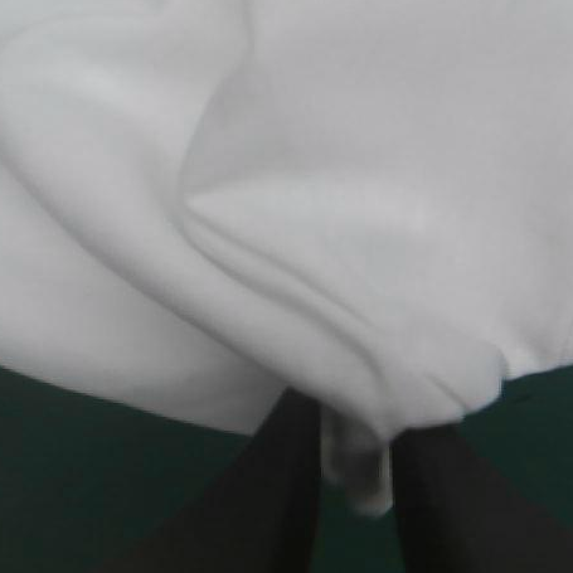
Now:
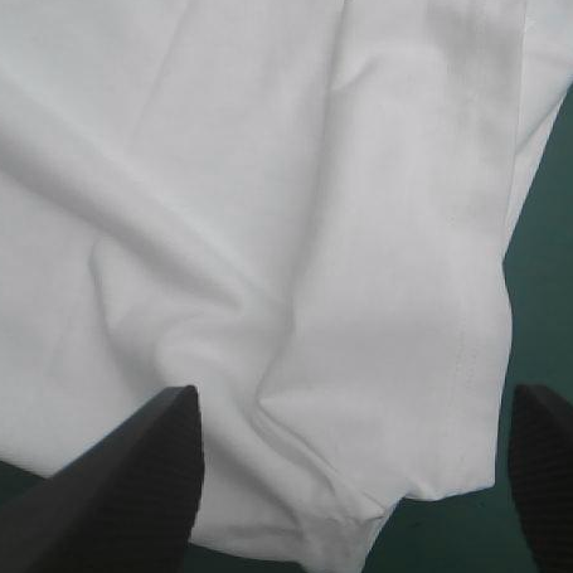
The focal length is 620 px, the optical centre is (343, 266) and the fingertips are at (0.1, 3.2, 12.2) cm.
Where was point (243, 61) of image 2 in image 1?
out of view
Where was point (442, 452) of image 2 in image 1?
[572, 302]
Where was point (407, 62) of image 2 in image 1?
out of view
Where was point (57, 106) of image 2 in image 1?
out of view
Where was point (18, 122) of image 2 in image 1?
out of view
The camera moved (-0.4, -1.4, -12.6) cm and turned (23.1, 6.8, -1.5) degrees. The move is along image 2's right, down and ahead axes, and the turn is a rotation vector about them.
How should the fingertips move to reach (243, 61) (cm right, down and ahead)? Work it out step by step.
In image 1: out of view, so can't triangulate
Depth ~ 25.4 cm
Right of the camera = (x - centre x) * depth / focal length = (243 - 343) * 25.4 / 620 = -4.1 cm
Down from the camera = (y - centre y) * depth / focal length = (61 - 266) * 25.4 / 620 = -8.4 cm
From the fingertips = (right, down, depth) - fingertips = (-4.1, -8.4, 25.4) - (0.1, 3.2, 12.2) = (-4.2, -11.6, 13.2) cm
If I closed now, would that point be between the fingertips? no
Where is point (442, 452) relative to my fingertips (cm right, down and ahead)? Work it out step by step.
In image 1: (572, 302)
Lens distortion: small
With the camera's turn undone = (572, 302) rotated by (-23.1, -6.8, 1.5) degrees = (507, 573)
Disparity in y = 573 - 452 = 121 px
Pixels from centre = 573 - 266 = 307 px
Depth = (focal length * move down - pixels from centre * move ahead) / disparity = (620 * (-1.4) - 307 * (-12.6)) / 121 = (-868 - (-3868.2)) / 121 = 3000.2 / 121 = 24.8 cm
Right of the camera = (x - centre x) * depth / focal length = (442 - 343) * 24.8 / 620 = 4.0 cm
Down from the camera = (y - centre y) * depth / focal length = (452 - 266) * 24.8 / 620 = 7.4 cm
From the fingertips = (right, down, depth) - fingertips = (4.0, 7.4, 24.8) - (0.1, 3.2, 12.2) = (3.9, 4.2, 12.6) cm
If I closed now, would that point be between the fingertips? no
